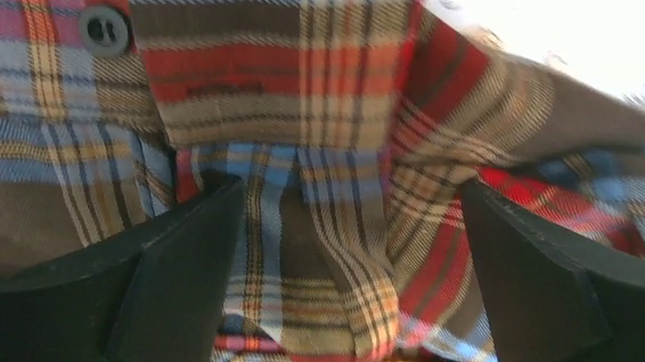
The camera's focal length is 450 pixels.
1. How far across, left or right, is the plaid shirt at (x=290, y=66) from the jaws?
1.6 cm left
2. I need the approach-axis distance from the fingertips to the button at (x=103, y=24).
1.2 cm
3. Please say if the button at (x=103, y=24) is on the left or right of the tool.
left
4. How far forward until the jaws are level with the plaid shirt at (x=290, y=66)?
0.6 cm
